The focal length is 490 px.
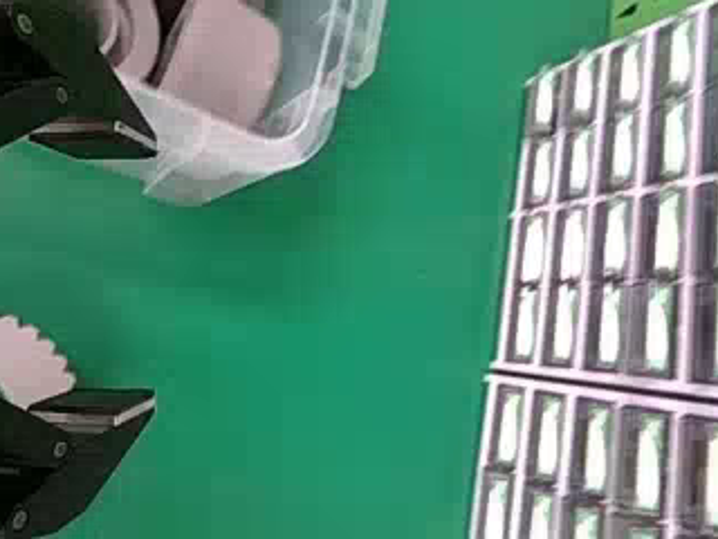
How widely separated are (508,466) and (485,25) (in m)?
0.451

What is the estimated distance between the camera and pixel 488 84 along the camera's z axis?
518 mm

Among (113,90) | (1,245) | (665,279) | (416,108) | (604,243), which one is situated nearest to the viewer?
(113,90)

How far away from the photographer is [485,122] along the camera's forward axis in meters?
0.512

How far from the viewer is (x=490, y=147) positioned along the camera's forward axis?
0.514 metres

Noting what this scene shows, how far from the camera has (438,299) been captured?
45.9 centimetres

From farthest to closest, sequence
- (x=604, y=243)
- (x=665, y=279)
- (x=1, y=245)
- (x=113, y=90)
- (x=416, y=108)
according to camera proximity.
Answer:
(x=416, y=108)
(x=604, y=243)
(x=665, y=279)
(x=1, y=245)
(x=113, y=90)

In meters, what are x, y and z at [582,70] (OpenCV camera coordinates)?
(0.224, -0.199, 0.482)

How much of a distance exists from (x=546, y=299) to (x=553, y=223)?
0.252ft

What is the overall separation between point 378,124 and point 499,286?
0.688 ft

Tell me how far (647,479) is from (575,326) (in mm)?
132

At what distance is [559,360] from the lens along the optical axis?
0.428 meters

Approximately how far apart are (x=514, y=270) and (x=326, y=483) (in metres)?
0.276

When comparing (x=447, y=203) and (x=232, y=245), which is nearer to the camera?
(x=232, y=245)

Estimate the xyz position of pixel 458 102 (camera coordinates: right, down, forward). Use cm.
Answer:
(10.2, -17.0, 49.2)

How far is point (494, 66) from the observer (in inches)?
20.72

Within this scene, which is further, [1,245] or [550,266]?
[550,266]

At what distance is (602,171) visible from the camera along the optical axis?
442 mm

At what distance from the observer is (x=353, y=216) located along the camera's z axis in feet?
1.346

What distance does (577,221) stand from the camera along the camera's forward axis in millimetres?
451

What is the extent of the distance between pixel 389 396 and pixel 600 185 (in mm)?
272

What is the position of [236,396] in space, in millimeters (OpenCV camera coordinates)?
(-87, 90, 344)

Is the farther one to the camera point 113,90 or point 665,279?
point 665,279
